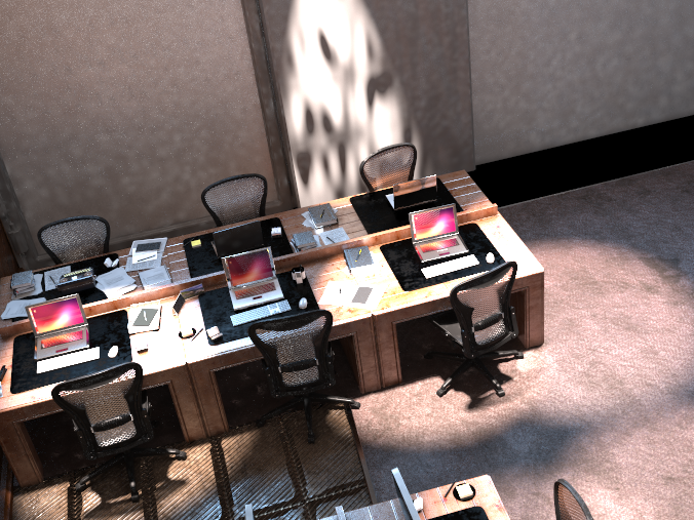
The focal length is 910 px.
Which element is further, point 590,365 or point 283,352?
point 590,365

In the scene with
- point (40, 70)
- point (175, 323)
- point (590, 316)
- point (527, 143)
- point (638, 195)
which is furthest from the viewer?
point (527, 143)

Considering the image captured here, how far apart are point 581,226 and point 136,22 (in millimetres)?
4511

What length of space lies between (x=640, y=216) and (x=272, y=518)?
4.64 meters

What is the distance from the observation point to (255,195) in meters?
8.09

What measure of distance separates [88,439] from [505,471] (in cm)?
285

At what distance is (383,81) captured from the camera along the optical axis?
869cm

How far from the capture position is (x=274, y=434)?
22.4ft

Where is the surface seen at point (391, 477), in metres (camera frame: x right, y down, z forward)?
(0.31, 1.51, 6.32)

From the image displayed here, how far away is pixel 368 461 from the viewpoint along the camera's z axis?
255 inches

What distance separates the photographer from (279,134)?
29.6 feet

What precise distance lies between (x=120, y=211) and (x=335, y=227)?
8.35ft

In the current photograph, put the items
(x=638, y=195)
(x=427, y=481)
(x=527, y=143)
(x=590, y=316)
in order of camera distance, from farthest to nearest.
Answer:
(x=527, y=143)
(x=638, y=195)
(x=590, y=316)
(x=427, y=481)

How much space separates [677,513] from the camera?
577 centimetres

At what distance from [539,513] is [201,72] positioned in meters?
5.04

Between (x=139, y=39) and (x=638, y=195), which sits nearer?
(x=139, y=39)

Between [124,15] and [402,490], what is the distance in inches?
211

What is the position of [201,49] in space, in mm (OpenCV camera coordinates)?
(-1336, -1940, 8435)

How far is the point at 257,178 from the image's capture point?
8024mm

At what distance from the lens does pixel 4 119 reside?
8.33 meters

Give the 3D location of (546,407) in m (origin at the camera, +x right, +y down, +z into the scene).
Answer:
(1.48, 1.09, 6.69)

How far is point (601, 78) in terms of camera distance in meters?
9.67

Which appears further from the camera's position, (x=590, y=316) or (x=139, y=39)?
(x=139, y=39)
